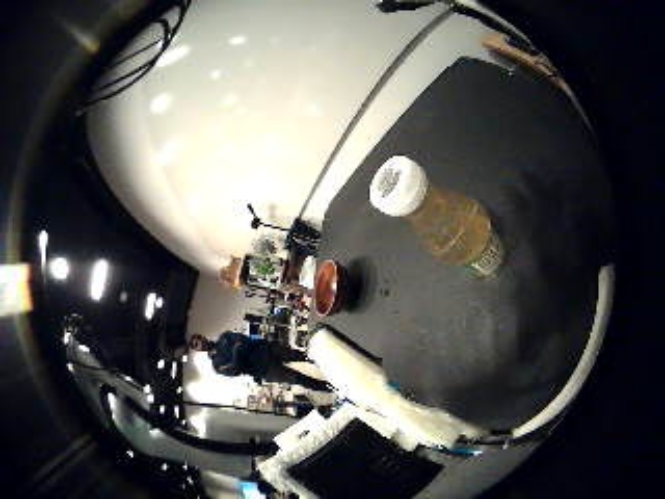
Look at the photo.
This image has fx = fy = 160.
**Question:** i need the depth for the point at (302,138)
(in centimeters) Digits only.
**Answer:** 69.1

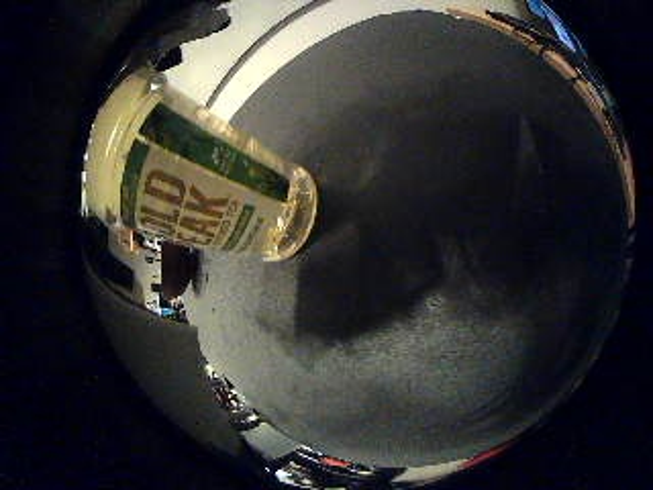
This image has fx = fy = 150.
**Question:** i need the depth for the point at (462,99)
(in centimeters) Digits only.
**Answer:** 9.4

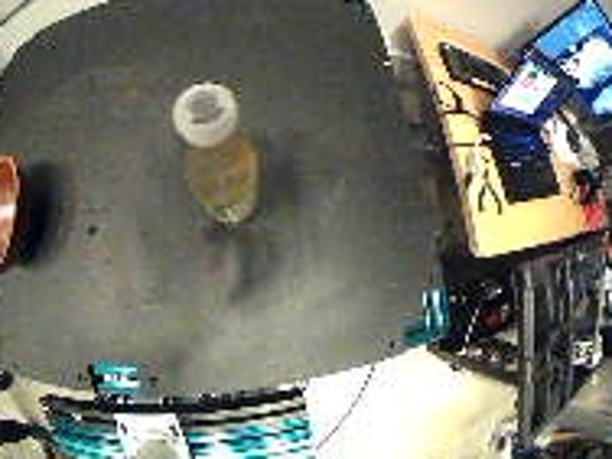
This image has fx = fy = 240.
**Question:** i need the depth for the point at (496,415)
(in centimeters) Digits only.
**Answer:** 130.0

